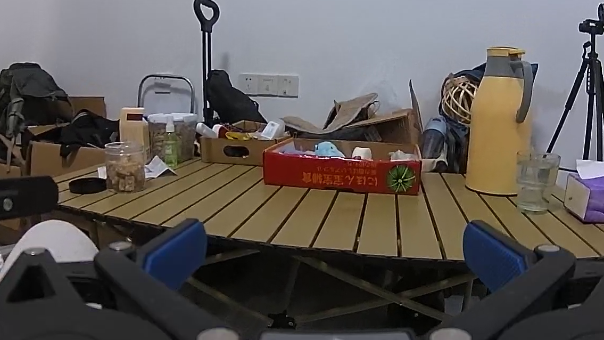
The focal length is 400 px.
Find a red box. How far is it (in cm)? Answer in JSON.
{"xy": [383, 176], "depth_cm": 78.8}
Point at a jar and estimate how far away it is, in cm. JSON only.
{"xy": [123, 157], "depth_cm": 70.8}
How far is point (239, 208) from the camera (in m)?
0.674
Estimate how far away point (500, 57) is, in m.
0.783
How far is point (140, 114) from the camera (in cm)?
94.0
